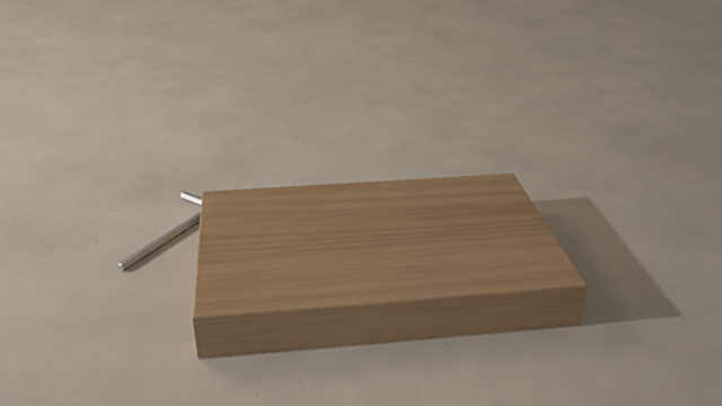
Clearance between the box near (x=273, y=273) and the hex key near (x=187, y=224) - 0.6 cm
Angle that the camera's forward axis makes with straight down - 59°
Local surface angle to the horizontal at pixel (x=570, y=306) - 90°
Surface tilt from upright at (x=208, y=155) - 90°
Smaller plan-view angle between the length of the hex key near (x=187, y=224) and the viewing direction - 32°
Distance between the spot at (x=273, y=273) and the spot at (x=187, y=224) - 10.7 cm
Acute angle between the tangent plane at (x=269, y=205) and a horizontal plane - 0°
